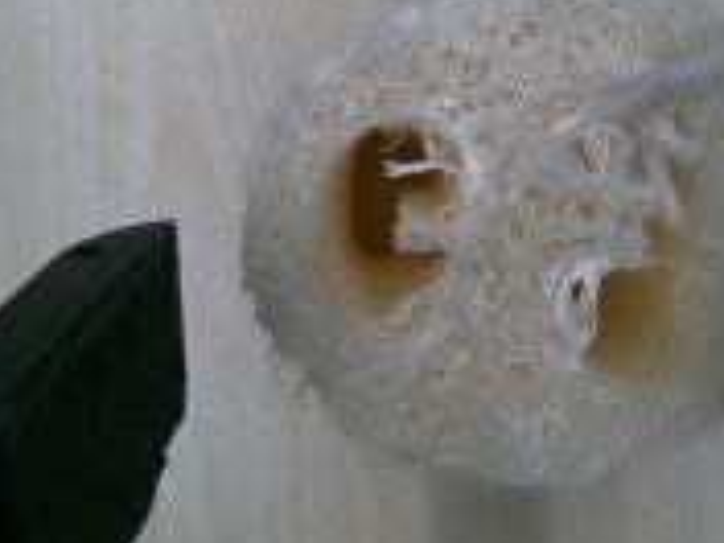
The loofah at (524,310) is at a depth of 3.9 inches.
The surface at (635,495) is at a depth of 7.0 inches.
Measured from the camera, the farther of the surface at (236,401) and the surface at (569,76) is the surface at (236,401).
